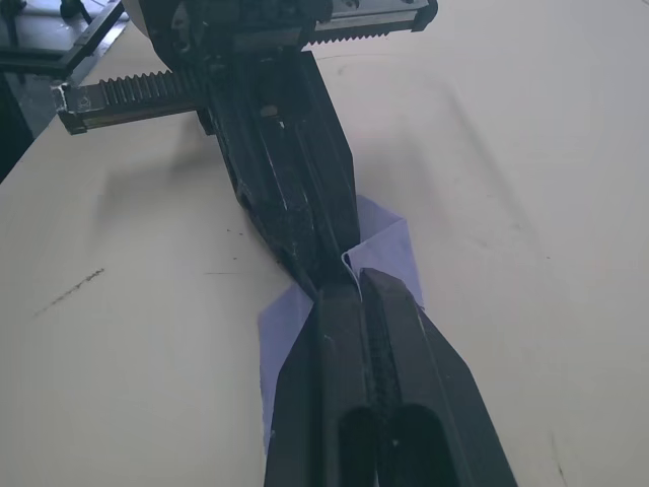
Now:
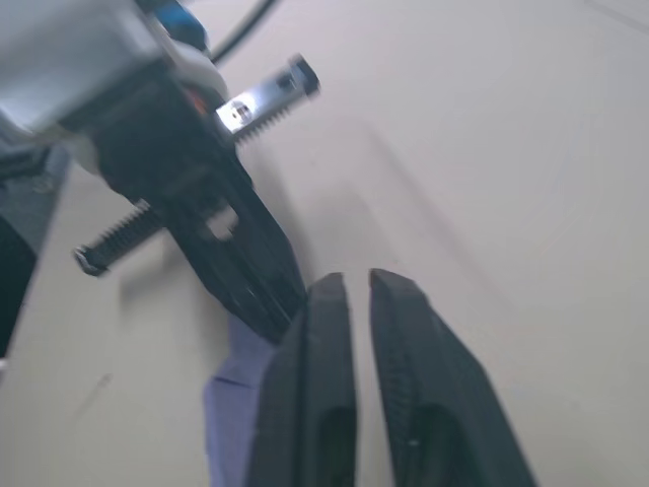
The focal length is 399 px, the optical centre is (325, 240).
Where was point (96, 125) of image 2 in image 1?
out of view
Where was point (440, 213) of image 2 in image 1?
[555, 214]
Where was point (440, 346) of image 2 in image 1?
on the gripper
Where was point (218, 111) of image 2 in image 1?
out of view
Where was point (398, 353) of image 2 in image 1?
on the gripper
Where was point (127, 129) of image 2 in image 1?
out of view
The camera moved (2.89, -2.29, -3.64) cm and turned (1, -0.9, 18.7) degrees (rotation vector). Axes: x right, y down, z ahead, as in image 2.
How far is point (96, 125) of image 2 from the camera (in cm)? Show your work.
Match in image 1: out of view, so can't triangulate
Depth by eye ≈ 12.0 cm
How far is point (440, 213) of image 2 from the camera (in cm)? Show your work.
Match in image 1: (555, 214)
Lens distortion: small
With the camera's turn undone = (555, 214) rotated by (-1, 0.9, -18.7) degrees = (543, 147)
Shift in x = 543 - 440 = 103 px
Pixels from centre = 543 - 325 = 218 px
Depth = (focal length × move right - pixels from centre × move ahead) / shift = (399 × 2.89 - 218 × (-3.64)) / 103 = (1153.11 - (-793.52)) / 103 = 1946.63 / 103 = 18.9 cm
